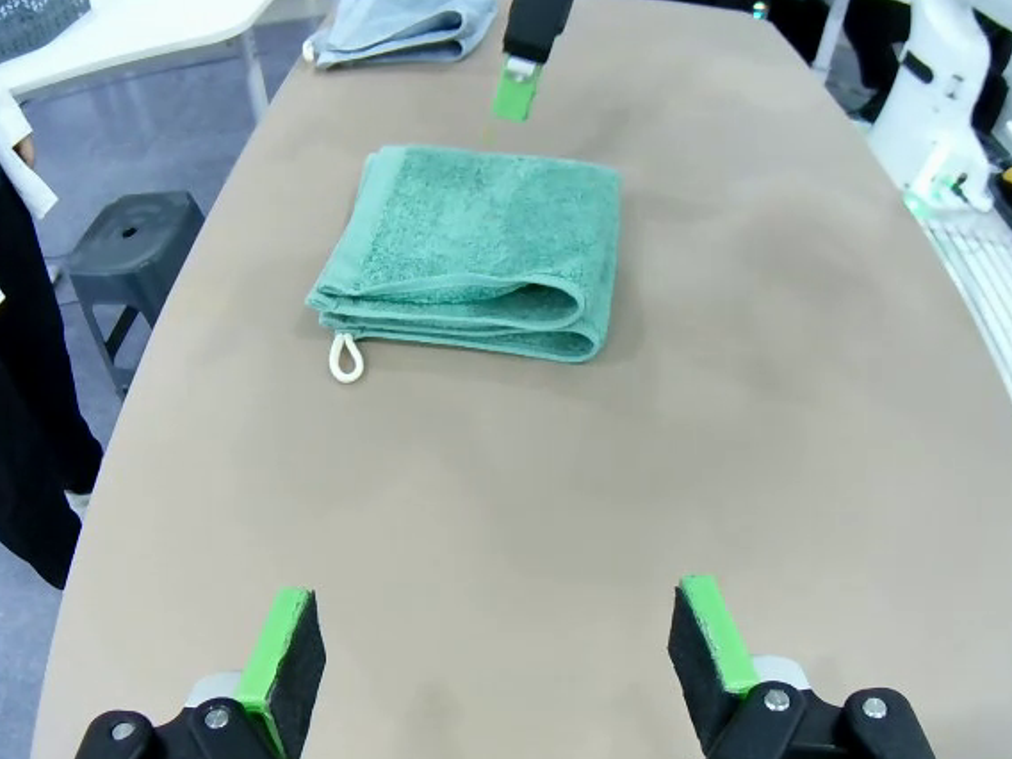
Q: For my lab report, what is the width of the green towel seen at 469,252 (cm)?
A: 17.4
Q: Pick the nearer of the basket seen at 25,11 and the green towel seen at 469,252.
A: green towel
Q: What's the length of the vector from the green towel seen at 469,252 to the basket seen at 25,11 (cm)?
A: 108.1
